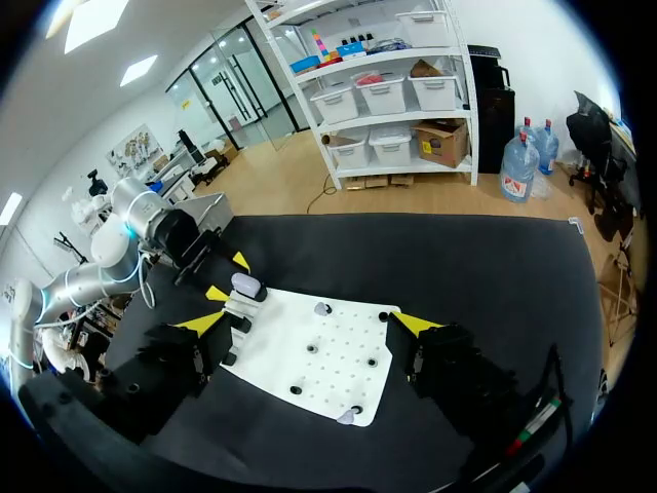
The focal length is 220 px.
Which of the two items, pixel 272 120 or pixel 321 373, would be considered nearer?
pixel 321 373

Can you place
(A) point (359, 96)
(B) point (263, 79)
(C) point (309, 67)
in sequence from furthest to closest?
(B) point (263, 79) > (A) point (359, 96) > (C) point (309, 67)

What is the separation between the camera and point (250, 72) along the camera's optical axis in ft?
8.764

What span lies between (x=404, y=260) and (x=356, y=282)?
0.262ft

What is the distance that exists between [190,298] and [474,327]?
1.767 feet

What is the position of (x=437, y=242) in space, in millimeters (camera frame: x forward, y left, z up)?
(298, -188, -6)

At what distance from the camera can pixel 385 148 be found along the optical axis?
4.554 ft

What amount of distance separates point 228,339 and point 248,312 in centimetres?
25.8

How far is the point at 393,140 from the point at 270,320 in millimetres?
1441

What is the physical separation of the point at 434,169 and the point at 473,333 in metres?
1.468

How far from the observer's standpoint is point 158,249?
0.308 metres

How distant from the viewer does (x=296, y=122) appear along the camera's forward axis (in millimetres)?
3350

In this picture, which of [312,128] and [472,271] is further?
[312,128]

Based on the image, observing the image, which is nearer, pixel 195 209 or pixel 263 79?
pixel 195 209

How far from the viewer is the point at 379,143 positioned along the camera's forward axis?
137.1 centimetres

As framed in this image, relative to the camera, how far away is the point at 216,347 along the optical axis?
8.2 cm

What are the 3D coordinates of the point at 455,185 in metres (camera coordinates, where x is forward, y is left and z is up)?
(1.352, -1.046, 0.405)

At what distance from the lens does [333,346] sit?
0.252 meters

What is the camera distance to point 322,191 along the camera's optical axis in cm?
190.7

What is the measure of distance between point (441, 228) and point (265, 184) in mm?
2356

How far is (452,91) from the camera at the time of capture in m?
0.854

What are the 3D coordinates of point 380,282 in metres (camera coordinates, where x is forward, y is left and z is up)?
(0.297, -0.092, -0.062)

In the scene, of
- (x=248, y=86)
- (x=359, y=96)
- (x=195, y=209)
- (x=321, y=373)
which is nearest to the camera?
(x=321, y=373)
